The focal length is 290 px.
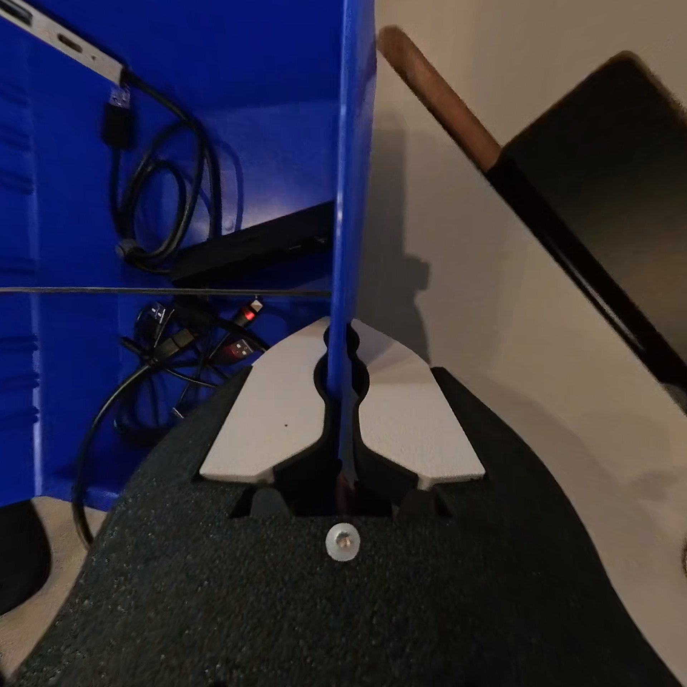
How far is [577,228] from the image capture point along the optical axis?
0.633 feet

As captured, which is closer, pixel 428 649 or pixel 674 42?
pixel 428 649

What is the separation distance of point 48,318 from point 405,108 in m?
0.28

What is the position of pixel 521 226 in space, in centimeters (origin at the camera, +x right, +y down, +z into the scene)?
(12.2, -8.0, 19.7)

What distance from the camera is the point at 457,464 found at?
65mm

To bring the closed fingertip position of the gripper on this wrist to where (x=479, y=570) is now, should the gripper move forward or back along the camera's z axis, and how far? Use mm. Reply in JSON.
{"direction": "back", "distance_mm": 98}

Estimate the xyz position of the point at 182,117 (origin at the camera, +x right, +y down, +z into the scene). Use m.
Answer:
(-0.104, -0.145, 0.185)

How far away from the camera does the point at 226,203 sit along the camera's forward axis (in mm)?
197

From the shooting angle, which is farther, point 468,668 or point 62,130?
point 62,130

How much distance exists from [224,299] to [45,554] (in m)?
0.28

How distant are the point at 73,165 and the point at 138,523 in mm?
237

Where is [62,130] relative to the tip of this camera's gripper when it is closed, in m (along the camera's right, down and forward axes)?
(-0.172, -0.121, 0.034)

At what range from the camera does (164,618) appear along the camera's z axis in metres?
0.04

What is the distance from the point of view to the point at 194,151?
197 mm

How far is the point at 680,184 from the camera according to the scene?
18.5 cm

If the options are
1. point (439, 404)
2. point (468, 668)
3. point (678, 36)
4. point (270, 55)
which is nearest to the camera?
point (468, 668)

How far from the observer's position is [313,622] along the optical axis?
1.57 inches

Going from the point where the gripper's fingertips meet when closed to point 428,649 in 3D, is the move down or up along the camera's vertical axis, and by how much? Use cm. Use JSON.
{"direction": "down", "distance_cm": 5.0}

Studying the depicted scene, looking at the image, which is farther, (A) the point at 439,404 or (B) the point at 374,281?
(B) the point at 374,281

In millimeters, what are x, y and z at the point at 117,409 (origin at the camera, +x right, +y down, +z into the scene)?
(-176, 51, 224)

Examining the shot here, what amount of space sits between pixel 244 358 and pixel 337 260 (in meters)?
0.15

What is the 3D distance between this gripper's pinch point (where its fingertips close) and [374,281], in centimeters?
7.8

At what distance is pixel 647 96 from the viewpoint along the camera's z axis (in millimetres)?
185

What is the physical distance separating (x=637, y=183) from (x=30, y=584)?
1.790 feet

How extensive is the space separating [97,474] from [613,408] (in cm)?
35.5

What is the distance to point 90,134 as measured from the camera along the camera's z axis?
0.616ft

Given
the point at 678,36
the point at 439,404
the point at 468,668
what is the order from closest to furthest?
the point at 468,668, the point at 439,404, the point at 678,36
